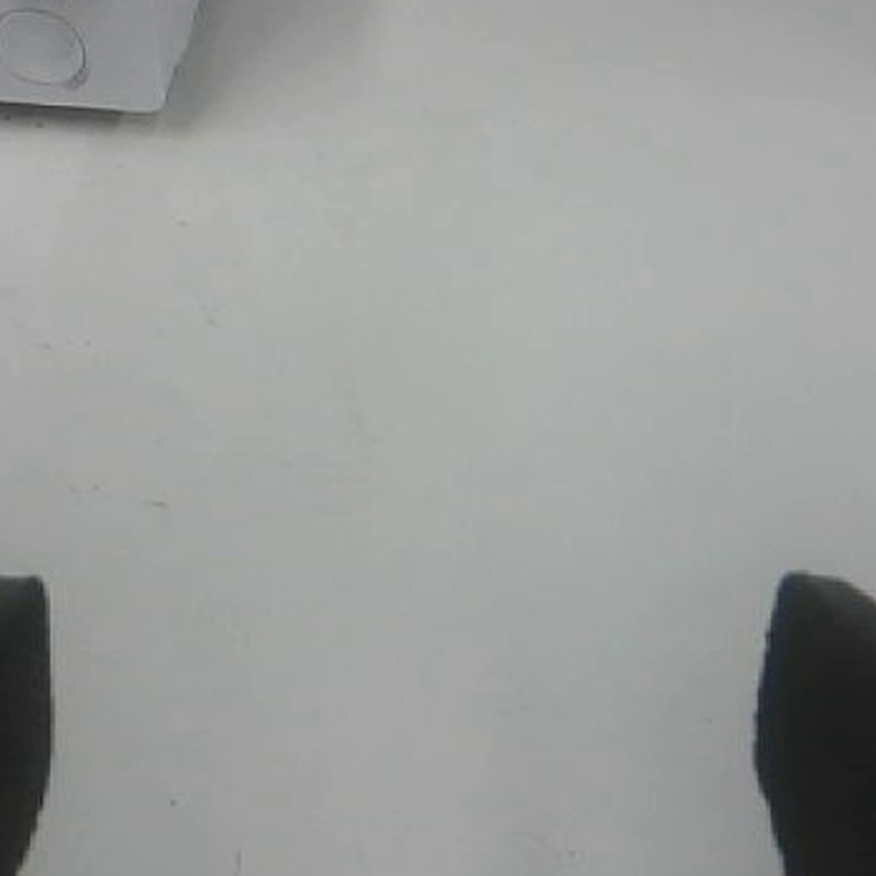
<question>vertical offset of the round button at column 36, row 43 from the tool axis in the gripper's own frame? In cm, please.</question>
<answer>0.5 cm up</answer>
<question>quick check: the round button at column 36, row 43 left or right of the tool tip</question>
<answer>Left</answer>
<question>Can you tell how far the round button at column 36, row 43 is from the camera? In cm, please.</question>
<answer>About 49.1 cm</answer>
